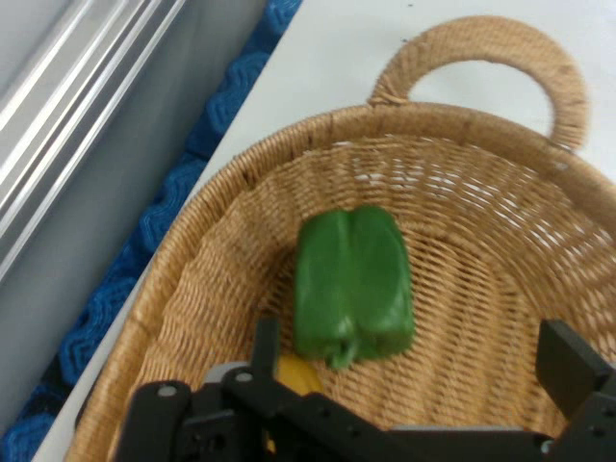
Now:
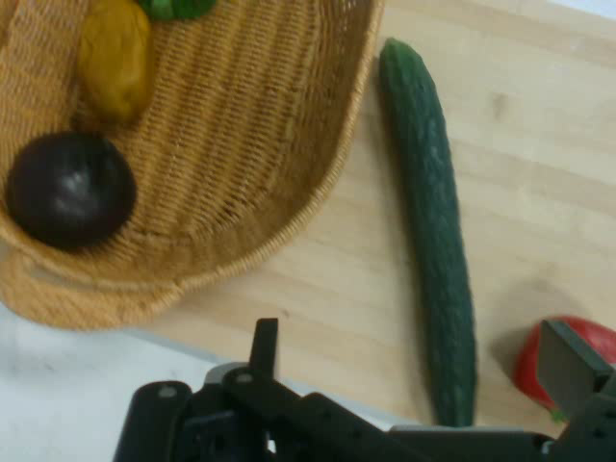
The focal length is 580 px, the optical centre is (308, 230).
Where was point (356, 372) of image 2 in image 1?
out of view
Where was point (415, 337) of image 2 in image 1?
out of view
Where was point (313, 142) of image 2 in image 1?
out of view
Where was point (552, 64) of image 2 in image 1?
out of view
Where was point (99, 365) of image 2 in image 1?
out of view
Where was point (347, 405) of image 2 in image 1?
out of view
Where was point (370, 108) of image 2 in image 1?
out of view
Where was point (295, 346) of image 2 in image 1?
out of view
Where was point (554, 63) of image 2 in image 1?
out of view
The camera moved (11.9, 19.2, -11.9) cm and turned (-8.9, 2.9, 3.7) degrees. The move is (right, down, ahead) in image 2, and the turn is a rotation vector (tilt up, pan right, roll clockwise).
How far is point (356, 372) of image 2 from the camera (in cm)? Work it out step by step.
In image 1: out of view, so can't triangulate
Depth ≈ 41.7 cm
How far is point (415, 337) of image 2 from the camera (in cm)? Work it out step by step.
In image 1: out of view, so can't triangulate
Depth ≈ 42.3 cm
